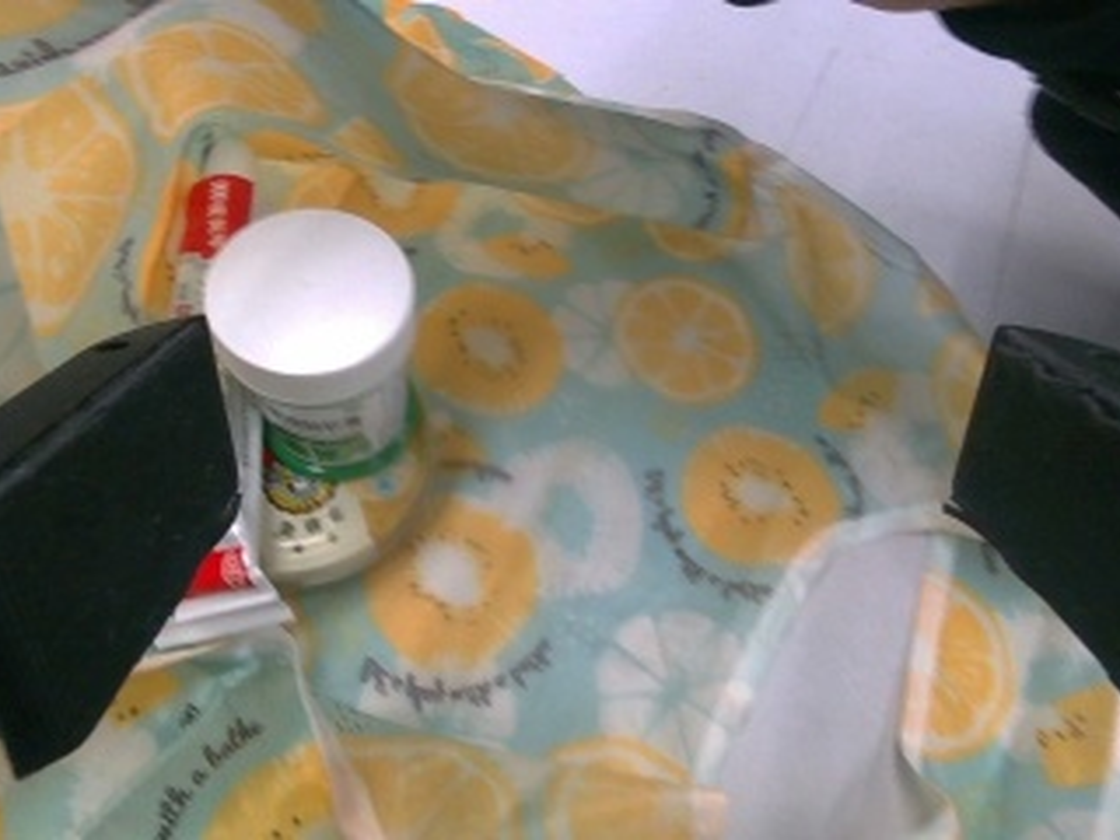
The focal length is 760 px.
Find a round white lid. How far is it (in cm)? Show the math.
Location: (309, 306)
Edges: (208, 308), (411, 308)
Span in pixels = 411 - 208 = 203 px
True span: about 4.0 cm
Distance = focal length * true span / span in pixels = 760 * 4.0 / 203 = 15.0 cm
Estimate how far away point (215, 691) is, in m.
0.164
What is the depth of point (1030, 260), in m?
0.294
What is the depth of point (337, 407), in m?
0.160
